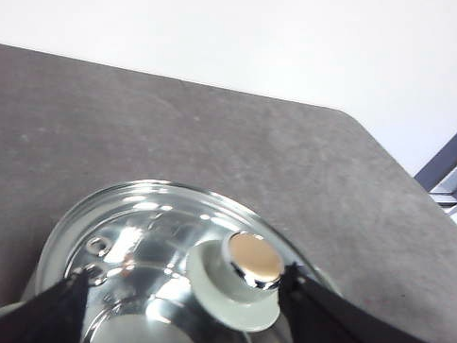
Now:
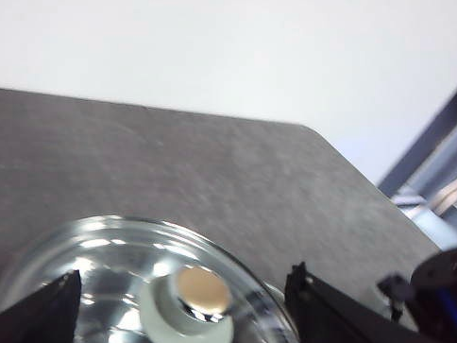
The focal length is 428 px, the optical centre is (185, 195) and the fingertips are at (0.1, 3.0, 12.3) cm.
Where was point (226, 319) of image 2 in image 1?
[274, 290]
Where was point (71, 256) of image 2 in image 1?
[118, 218]
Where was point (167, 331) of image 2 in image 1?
[216, 295]
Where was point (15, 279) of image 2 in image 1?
[65, 234]
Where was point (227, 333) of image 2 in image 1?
[274, 304]
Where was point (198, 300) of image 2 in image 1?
[251, 265]
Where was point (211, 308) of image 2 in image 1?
[264, 275]
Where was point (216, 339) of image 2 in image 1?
[263, 309]
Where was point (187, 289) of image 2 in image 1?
[240, 253]
